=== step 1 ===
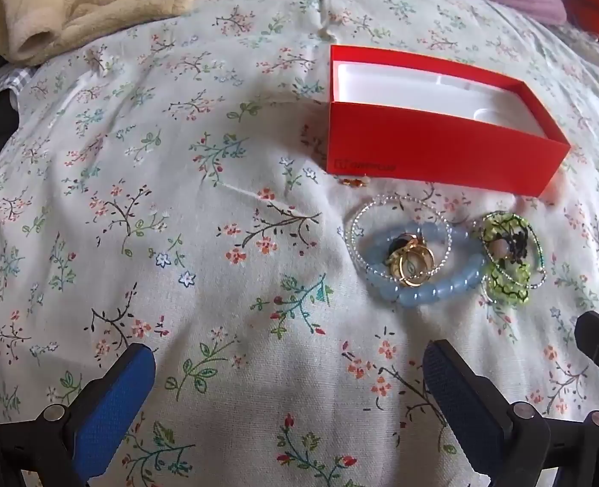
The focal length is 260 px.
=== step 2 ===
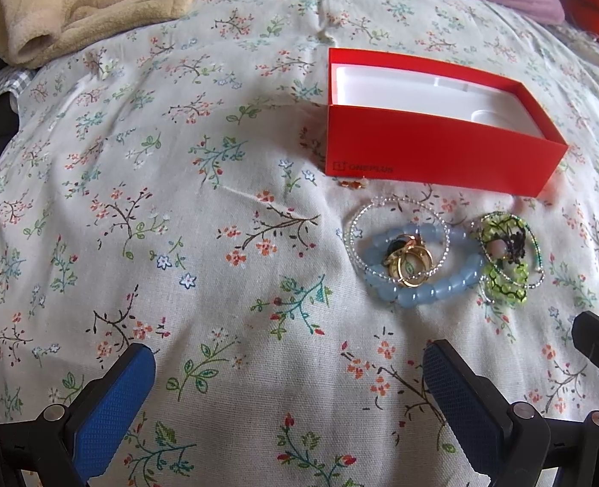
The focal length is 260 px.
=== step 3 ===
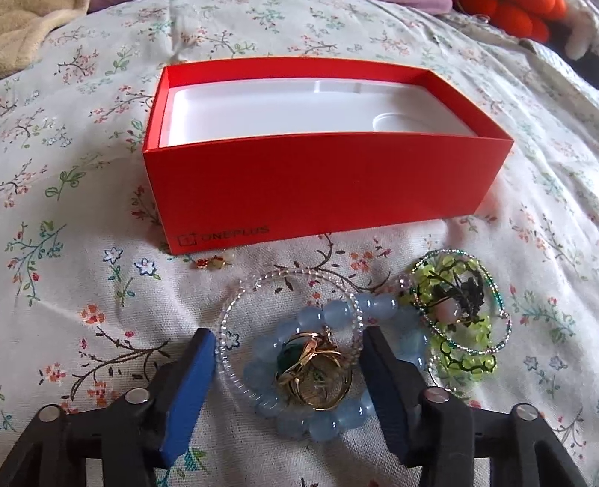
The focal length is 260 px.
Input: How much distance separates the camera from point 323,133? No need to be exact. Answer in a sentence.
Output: From the viewpoint of this photo, point 323,133 is 11 cm away.
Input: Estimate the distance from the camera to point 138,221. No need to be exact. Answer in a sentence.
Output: By my estimate, point 138,221 is 14 cm from the camera.
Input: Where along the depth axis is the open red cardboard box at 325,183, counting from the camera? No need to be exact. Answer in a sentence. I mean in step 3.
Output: The open red cardboard box at 325,183 sits 13 cm from the camera.
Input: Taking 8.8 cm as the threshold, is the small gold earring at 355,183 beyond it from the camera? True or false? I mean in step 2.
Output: true
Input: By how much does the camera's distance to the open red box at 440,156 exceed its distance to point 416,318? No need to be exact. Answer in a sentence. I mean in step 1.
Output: With point 416,318 set to zero depth, the open red box at 440,156 sits at 3 cm.
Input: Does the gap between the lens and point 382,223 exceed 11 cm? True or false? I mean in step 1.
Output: true
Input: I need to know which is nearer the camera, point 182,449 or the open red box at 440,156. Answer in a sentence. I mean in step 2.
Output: Between the open red box at 440,156 and point 182,449, the nearer to the camera turns out to be point 182,449.
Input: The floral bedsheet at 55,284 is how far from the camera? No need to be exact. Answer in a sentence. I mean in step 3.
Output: Along the camera's viewing axis, the floral bedsheet at 55,284 is 11 cm out.
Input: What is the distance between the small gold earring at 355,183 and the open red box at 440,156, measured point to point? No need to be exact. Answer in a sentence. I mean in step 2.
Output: Measured point to point, the small gold earring at 355,183 and the open red box at 440,156 are 6 cm apart.
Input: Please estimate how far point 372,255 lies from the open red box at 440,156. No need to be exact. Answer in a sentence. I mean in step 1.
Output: Point 372,255 and the open red box at 440,156 are 8 cm apart.
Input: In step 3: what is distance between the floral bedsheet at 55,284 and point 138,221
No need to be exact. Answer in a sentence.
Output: The floral bedsheet at 55,284 and point 138,221 sit about 5 cm from each other.
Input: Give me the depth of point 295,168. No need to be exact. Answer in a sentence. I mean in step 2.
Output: The estimated depth of point 295,168 from the camera is 21 cm.
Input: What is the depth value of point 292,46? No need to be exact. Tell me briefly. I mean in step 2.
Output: The z-distance from the camera to point 292,46 is 31 cm.
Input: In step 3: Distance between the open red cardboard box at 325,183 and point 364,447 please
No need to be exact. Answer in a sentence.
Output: The open red cardboard box at 325,183 and point 364,447 are 11 cm apart.
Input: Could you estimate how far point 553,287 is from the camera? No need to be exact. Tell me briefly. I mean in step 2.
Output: Measured from the camera, point 553,287 is 17 cm away.
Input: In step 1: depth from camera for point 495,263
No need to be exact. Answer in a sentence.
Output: By my estimate, point 495,263 is 17 cm from the camera.
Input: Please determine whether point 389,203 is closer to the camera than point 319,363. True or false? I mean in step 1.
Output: false
